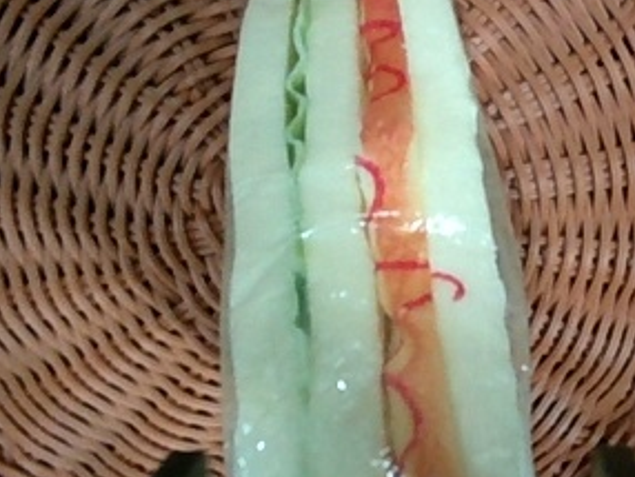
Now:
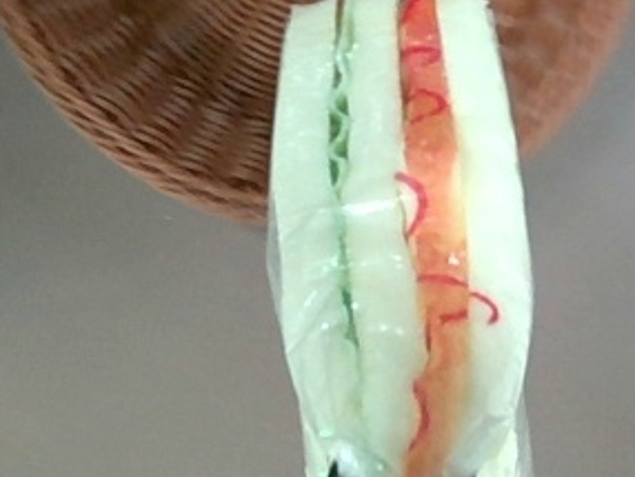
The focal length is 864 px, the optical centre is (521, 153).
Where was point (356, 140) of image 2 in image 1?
moved
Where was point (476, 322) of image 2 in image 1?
moved
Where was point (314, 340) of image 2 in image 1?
moved
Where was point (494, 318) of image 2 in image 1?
moved
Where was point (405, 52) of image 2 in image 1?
moved
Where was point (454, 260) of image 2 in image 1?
moved
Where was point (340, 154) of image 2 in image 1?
moved
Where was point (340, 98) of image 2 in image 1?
moved
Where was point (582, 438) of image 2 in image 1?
out of view
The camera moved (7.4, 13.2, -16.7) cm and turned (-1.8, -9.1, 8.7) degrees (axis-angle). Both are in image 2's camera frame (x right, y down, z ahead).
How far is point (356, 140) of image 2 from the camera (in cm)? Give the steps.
In image 1: it moved, so can't triangulate
Depth by eye ≈ 15.3 cm
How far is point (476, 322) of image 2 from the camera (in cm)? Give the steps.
In image 1: it moved, so can't triangulate
Depth by eye ≈ 14.2 cm
